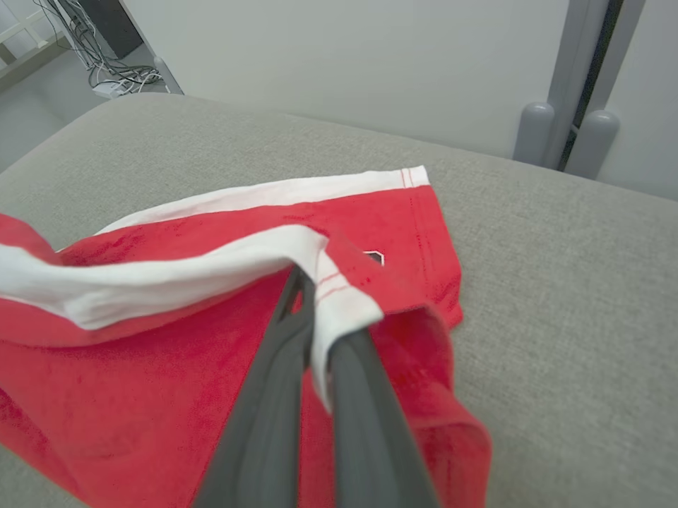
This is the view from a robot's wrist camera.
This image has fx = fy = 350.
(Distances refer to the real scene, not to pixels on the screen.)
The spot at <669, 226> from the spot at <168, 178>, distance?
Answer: 38 cm
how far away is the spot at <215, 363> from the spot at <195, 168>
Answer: 21 cm
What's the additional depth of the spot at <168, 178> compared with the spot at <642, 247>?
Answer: 12 cm
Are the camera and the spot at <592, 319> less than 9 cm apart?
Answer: nope
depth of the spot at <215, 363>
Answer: 17 cm
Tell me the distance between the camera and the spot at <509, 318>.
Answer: 18 cm
